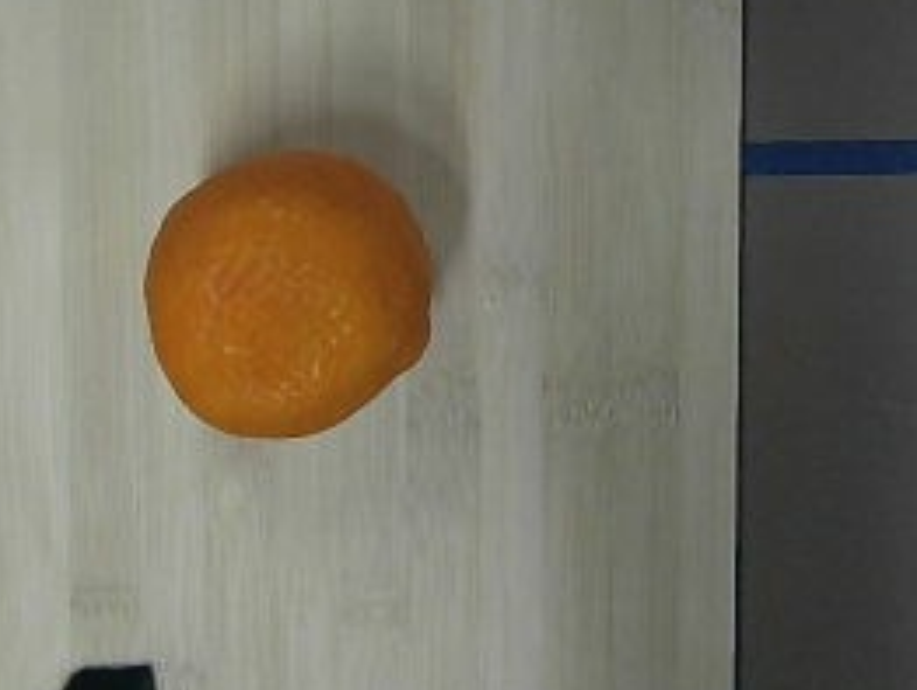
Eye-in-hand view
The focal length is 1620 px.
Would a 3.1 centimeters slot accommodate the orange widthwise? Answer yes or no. No
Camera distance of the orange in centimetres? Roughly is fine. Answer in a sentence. Its depth is about 39 centimeters.
